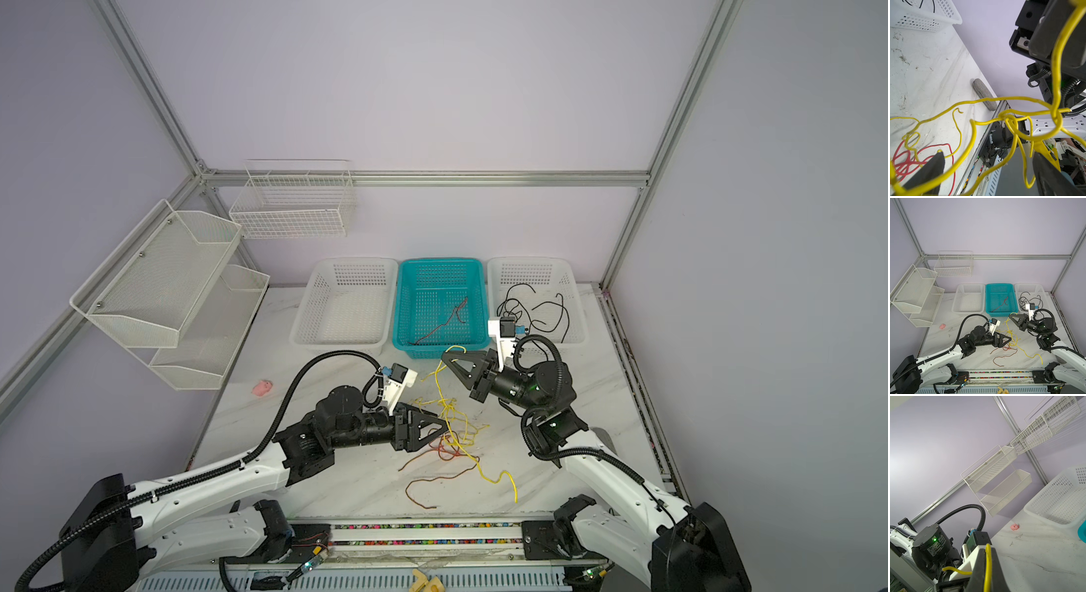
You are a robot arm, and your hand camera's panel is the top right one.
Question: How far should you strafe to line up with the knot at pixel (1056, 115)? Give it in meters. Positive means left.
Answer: -0.047

